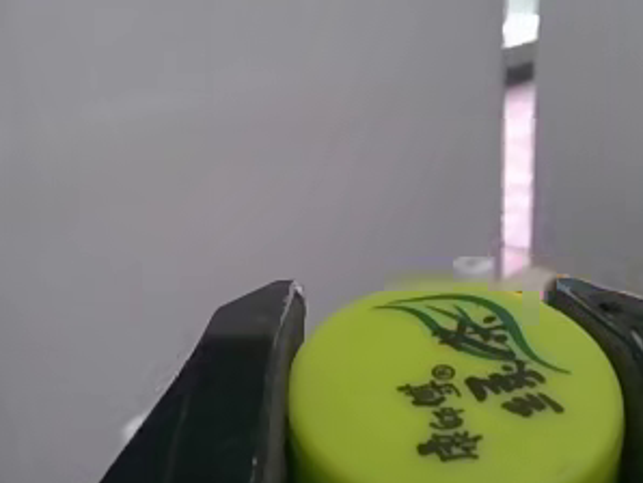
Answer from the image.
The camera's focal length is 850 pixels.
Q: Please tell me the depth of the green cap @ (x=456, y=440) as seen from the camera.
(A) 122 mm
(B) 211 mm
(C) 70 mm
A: (C)
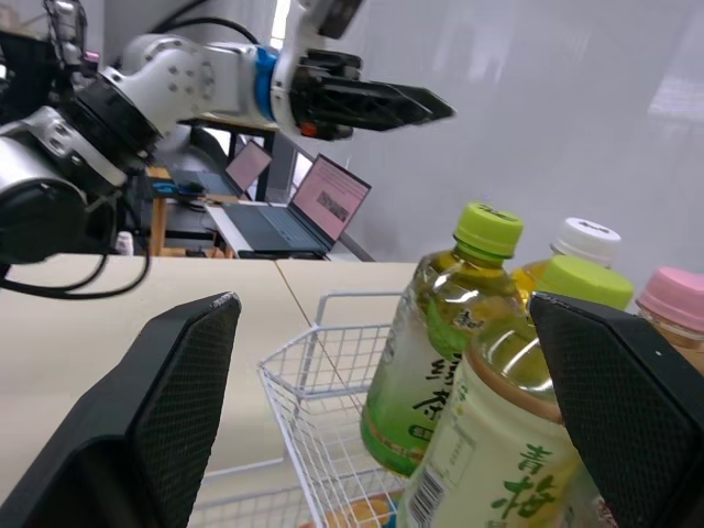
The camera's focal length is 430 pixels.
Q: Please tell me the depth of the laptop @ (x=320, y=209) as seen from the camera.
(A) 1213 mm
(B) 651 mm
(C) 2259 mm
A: (A)
